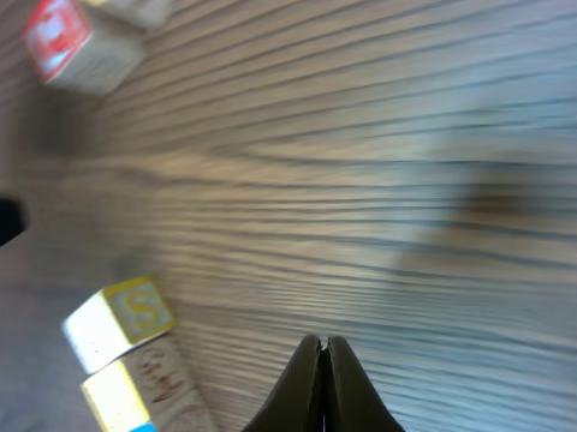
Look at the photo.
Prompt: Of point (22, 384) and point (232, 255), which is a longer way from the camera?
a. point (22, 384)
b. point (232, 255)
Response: a. point (22, 384)

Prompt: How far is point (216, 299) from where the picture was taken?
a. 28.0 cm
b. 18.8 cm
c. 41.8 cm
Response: b. 18.8 cm

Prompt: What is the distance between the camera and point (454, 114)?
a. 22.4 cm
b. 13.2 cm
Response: b. 13.2 cm

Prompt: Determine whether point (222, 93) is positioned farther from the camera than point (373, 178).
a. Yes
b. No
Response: a. Yes

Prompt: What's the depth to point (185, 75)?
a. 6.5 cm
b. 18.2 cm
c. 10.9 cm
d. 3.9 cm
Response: b. 18.2 cm

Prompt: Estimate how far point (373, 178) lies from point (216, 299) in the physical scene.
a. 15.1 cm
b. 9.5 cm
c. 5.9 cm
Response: b. 9.5 cm

